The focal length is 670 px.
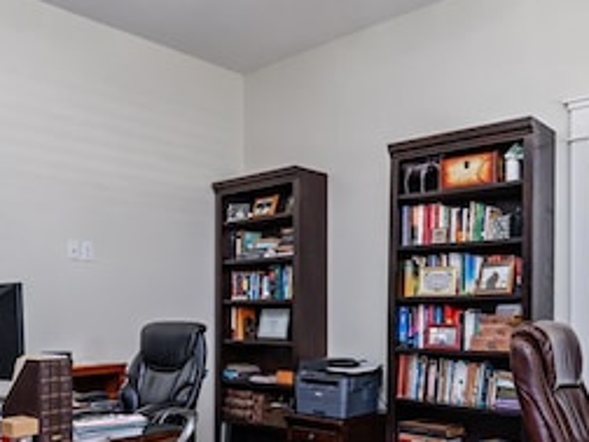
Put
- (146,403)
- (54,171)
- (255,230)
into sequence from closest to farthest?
(146,403), (54,171), (255,230)

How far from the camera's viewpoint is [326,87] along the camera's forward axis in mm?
4540

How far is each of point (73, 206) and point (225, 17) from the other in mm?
1442

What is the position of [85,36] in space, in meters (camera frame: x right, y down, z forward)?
(-1.25, -1.08, 4.14)

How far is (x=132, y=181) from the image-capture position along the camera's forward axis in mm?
4282

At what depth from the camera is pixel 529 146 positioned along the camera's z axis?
328 cm

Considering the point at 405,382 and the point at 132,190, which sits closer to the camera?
the point at 405,382

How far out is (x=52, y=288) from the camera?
3797 mm

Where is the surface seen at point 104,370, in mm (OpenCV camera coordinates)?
(-1082, 854, 3696)

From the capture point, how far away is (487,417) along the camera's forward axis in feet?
11.3

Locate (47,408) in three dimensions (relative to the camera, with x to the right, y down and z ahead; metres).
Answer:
(-0.81, 0.62, 2.12)

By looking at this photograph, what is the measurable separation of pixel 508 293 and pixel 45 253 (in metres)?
2.51

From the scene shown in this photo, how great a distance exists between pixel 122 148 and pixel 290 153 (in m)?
1.13

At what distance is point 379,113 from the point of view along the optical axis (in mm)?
4232

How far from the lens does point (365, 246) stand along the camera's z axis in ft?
13.7

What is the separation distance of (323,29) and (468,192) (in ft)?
5.01

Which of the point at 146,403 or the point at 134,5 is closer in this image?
the point at 146,403

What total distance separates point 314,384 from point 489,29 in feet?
7.05

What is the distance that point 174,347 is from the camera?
327 cm

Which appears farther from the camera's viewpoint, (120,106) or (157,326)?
(120,106)

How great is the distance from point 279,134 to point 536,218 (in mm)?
2082

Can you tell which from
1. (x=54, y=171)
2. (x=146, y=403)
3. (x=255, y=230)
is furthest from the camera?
(x=255, y=230)

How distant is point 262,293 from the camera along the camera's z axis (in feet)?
14.4
